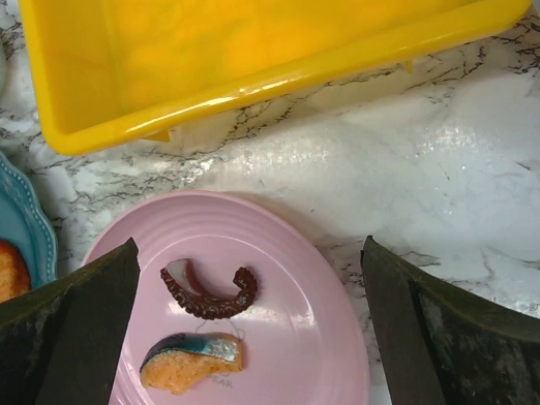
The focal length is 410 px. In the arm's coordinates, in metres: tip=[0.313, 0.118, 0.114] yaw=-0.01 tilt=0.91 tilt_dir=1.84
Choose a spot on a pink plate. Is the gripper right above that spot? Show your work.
Pink plate: pixel (300, 391)
Going straight down, the gripper lands at: (302, 234)
Gap right in the picture ≈ -0.010 m
Gap up in the picture ≈ -0.098 m
Picture right, in the arm's axes = (cos(yaw), sin(yaw)) = (cos(-0.01), sin(-0.01)) = (1.000, -0.010)
Picture up, in the arm's axes = (-sin(yaw), cos(yaw)) = (0.010, 1.000)
Move = gap right × picture right + gap up × picture up = -0.010 × (1.000, -0.010) + (-0.098) × (0.010, 1.000) = (-0.011, -0.098) m
New position = tip + move = (0.313, 0.118) + (-0.011, -0.098) = (0.302, 0.020) m
Distance to move = √((-0.011)² + (-0.098)²) = 0.099 m
Lined up (within 0.02 m)? 0.099 ≥ 0.02, so no
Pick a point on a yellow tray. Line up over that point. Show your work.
Yellow tray: pixel (149, 41)
Going straight down, the gripper lands at: (302, 234)
Gap right in the picture ≈ -0.108 m
Gap up in the picture ≈ 0.126 m
Picture right, in the arm's axes = (cos(yaw), sin(yaw)) = (cos(-0.01), sin(-0.01)) = (1.000, -0.010)
Picture up, in the arm's axes = (-sin(yaw), cos(yaw)) = (0.010, 1.000)
Move = gap right × picture right + gap up × picture up = -0.108 × (1.000, -0.010) + 0.126 × (0.010, 1.000) = (-0.107, 0.127) m
New position = tip + move = (0.313, 0.118) + (-0.107, 0.127) = (0.206, 0.245) m
Distance to move = √((-0.107)² + 0.127²) = 0.166 m
Lined up before moving (within 0.02 m)? 0.166 ≥ 0.02, so no
